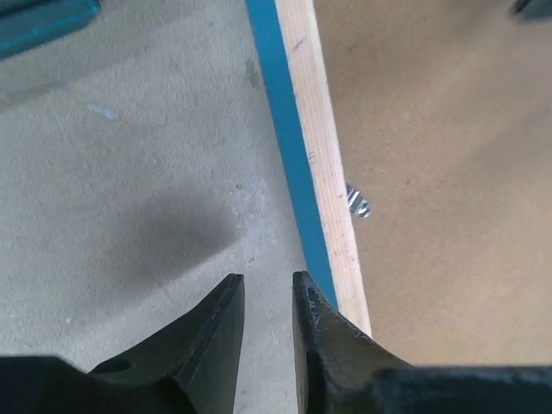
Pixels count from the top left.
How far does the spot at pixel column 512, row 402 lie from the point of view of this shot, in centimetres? Looks like 3.0cm.
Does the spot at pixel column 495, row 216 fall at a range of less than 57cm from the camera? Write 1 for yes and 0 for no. 1
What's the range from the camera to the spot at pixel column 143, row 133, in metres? The depth is 0.144m.
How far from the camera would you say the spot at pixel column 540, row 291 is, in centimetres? I'd estimate 27.8cm.
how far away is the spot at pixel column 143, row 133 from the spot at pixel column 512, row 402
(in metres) About 0.134m apart.
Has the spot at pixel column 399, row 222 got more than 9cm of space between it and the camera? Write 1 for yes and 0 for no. 1
